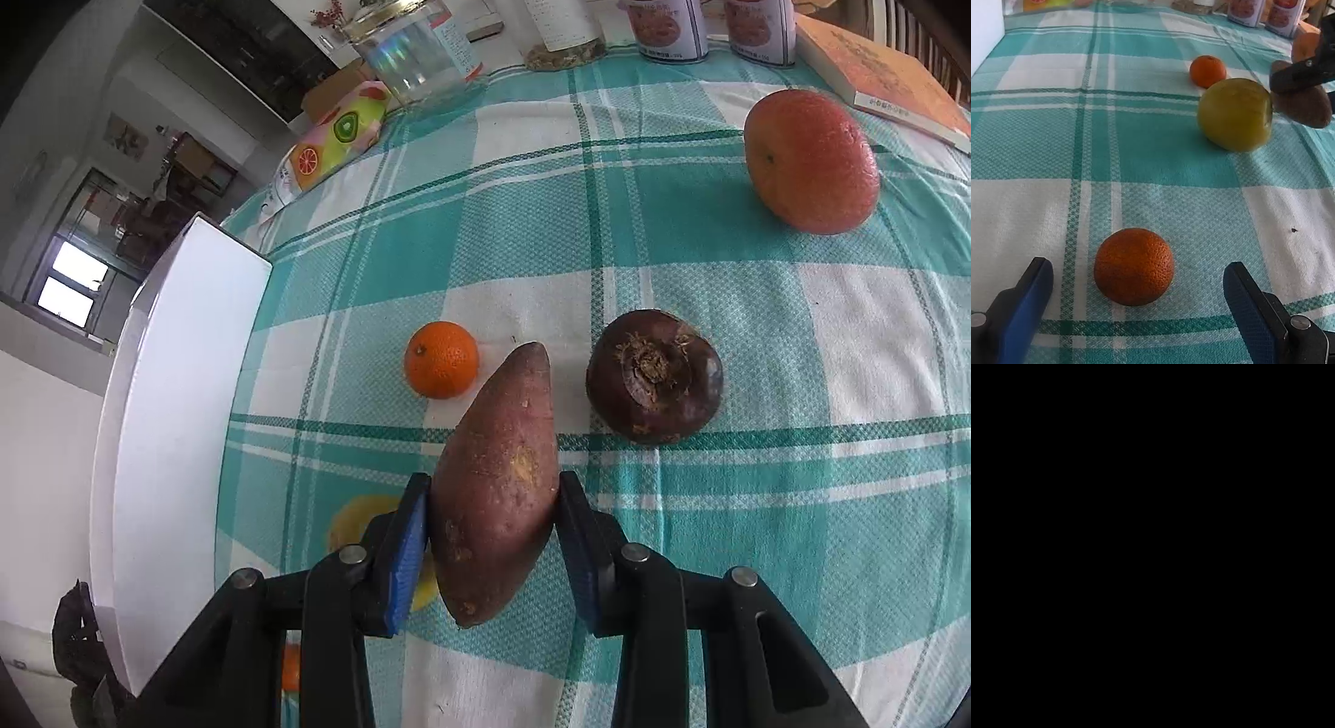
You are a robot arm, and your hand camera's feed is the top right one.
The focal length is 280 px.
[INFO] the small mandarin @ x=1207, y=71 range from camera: 9 inches
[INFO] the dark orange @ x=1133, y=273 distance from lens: 4 inches
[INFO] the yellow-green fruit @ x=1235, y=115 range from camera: 6 inches
